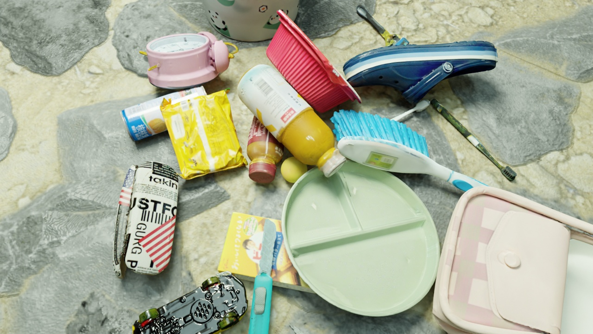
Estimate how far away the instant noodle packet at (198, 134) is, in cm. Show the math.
Edge pixels: (195, 97), (215, 172)
Physical span parallel to the image plane ≈ 11.9 cm
Span in pixels = √((215 − 195)² + (172 − 97)²) = 78 px
Focal length ≈ 430 px
Depth = focal length × physical span ÷ span in pixels = 430 × 11.9 ÷ 78 = 65.6 cm
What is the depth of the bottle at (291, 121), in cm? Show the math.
Edge pixels: (244, 73), (337, 171)
Physical span parallel to the image plane ≈ 19.3 cm
Span in pixels = √((337 − 244)² + (171 − 73)²) = 135 px
Depth = focal length × physical span ÷ span in pixels = 430 × 19.3 ÷ 135 = 61.5 cm
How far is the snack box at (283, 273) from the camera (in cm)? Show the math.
Edge pixels: (218, 270), (310, 288)
Physical span parallel to the image plane ≈ 13.1 cm
Span in pixels = √((310 − 218)² + (288 − 270)²) = 94 px
Depth = focal length × physical span ÷ span in pixels = 430 × 13.1 ÷ 94 = 59.9 cm
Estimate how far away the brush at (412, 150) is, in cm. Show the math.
Edge pixels: (336, 140), (485, 184)
Physical span parallel to the image plane ≈ 23.8 cm
Span in pixels = √((485 − 336)² + (184 − 140)²) = 155 px
Depth = focal length × physical span ÷ span in pixels = 430 × 23.8 ÷ 155 = 66.0 cm
